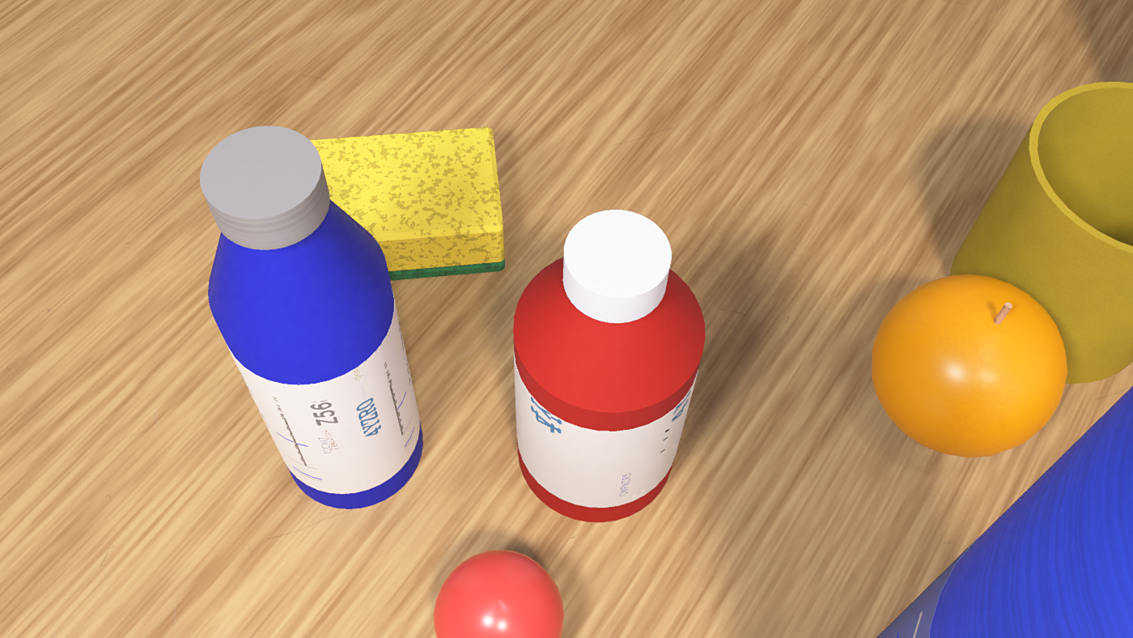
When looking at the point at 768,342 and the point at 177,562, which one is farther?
the point at 768,342

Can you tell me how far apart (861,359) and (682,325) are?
0.142 meters

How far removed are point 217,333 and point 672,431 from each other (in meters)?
0.196

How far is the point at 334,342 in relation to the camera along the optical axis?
0.965ft

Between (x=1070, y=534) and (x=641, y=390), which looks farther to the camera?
(x=641, y=390)

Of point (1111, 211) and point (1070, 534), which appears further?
point (1111, 211)

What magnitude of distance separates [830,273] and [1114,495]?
309 millimetres

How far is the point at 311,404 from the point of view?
317 millimetres

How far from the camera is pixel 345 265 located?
288 mm

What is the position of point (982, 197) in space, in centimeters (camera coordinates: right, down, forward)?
(18.7, -5.5, 47.3)

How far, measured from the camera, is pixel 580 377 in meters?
0.308

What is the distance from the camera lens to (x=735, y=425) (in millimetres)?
410

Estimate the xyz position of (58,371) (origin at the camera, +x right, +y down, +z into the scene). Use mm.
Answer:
(-200, 21, 416)

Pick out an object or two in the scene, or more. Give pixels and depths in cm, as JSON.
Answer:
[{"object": "ball", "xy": [498, 599], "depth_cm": 32.9}, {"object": "sponge", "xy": [422, 198], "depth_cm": 42.6}]

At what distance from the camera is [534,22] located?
1.723ft

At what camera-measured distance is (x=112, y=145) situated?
0.477 meters

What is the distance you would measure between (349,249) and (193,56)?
0.891 ft

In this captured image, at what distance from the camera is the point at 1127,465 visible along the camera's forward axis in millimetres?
146
